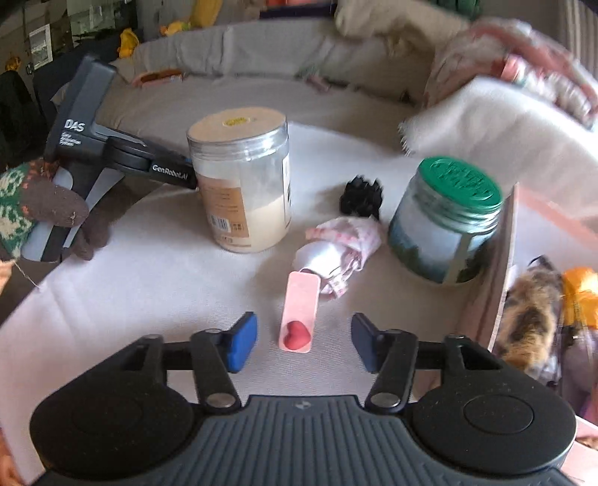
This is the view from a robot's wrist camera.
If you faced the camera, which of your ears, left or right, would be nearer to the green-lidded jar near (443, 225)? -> left
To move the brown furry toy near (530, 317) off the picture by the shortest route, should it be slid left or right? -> right
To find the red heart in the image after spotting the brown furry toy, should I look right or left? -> left
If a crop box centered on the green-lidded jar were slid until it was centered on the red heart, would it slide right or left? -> left
